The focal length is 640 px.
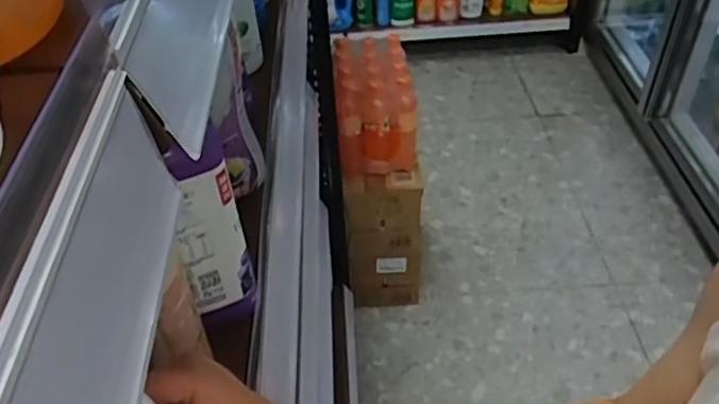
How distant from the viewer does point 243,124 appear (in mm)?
477

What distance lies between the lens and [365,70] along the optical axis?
1.45 meters

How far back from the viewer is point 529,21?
9.175ft

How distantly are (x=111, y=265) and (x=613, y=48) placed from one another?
2.71 metres

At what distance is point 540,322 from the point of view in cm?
183.8

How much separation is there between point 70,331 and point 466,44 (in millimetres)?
2850

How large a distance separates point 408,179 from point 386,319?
461 mm

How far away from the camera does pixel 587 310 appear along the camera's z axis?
6.112 ft

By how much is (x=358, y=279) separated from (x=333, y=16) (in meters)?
1.44

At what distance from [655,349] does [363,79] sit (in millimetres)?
1099

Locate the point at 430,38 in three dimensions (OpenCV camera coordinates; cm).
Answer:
(31.0, -71.5, 281.8)

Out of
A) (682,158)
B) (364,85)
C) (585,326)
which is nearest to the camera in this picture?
(364,85)

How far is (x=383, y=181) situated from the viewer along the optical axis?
1.59m

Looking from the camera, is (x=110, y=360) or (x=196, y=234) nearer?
(x=110, y=360)

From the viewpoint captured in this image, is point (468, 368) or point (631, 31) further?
point (631, 31)

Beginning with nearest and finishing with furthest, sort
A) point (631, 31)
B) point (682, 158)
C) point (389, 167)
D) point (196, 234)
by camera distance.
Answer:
point (196, 234) < point (389, 167) < point (682, 158) < point (631, 31)

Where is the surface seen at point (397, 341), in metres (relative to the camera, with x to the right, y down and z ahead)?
(0.105, 0.390, 1.791)

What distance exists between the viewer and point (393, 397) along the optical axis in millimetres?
1657

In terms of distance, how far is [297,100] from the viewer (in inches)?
50.30

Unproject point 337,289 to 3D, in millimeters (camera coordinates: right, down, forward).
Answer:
(-58, 235, 1722)

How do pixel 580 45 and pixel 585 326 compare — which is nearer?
pixel 585 326

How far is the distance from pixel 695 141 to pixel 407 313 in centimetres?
110.3

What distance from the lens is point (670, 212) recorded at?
6.765ft
